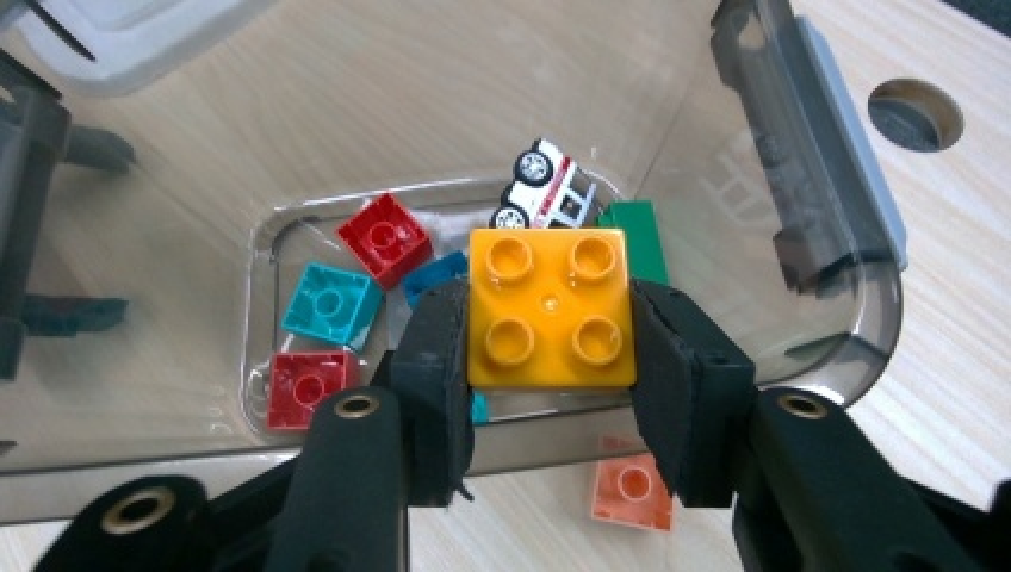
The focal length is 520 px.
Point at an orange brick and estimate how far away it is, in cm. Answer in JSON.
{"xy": [633, 489], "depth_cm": 20.4}
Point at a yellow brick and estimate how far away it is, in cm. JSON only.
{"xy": [549, 308], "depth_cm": 9.7}
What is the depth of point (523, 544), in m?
0.218
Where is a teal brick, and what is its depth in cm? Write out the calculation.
Pixel: (332, 301)
Endpoints: (293, 294), (374, 316)
Apparent size = √((374 - 293)² + (316 - 294)²) = 84 px
Real size ≈ 3.7 cm
Depth = focal length · real size / apparent size = 520 · 3.7 / 84 = 22.9 cm
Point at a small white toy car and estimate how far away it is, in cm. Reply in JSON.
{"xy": [549, 182], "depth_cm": 22.7}
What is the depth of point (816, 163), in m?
0.130
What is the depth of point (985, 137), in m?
0.280
